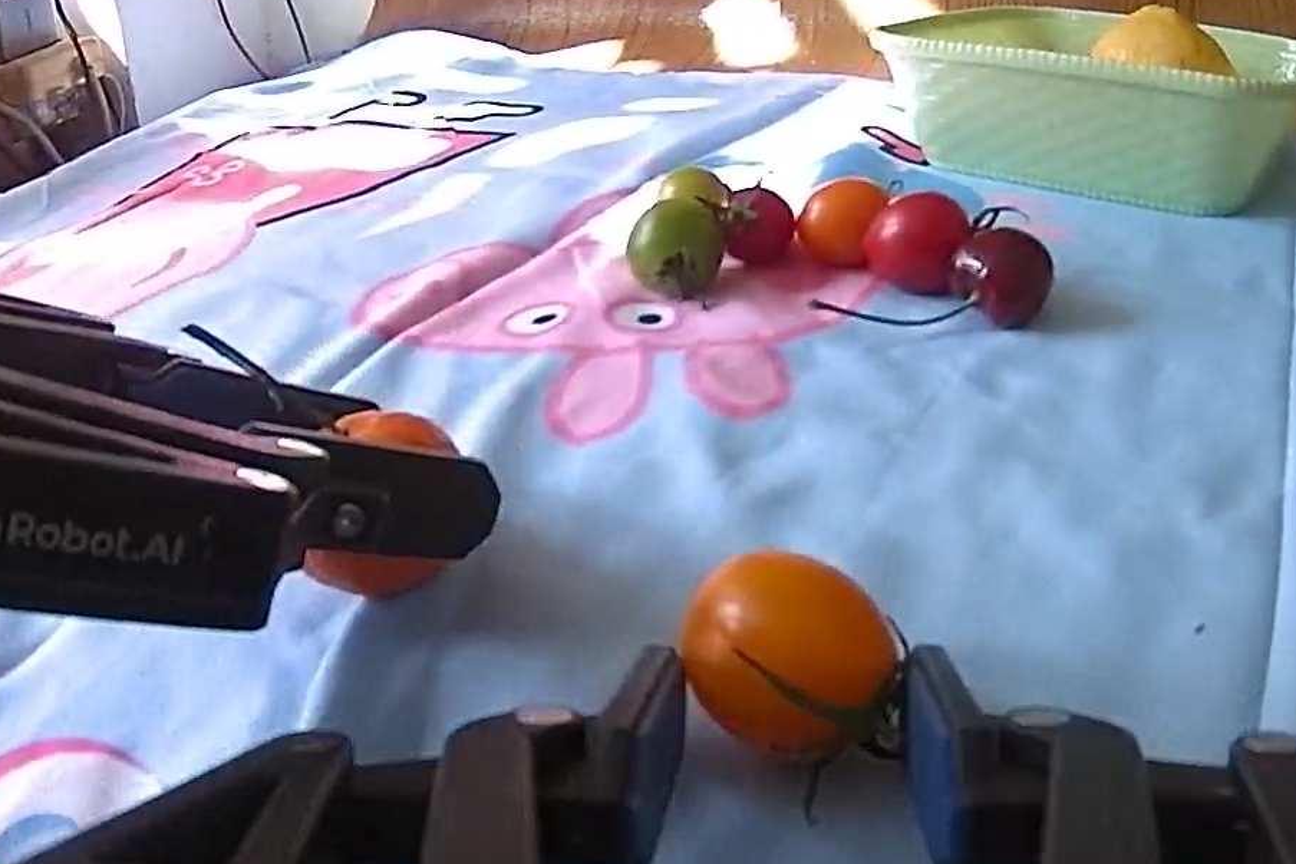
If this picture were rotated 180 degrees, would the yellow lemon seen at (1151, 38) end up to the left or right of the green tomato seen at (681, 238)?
left
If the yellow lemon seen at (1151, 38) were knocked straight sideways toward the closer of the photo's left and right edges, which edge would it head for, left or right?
right
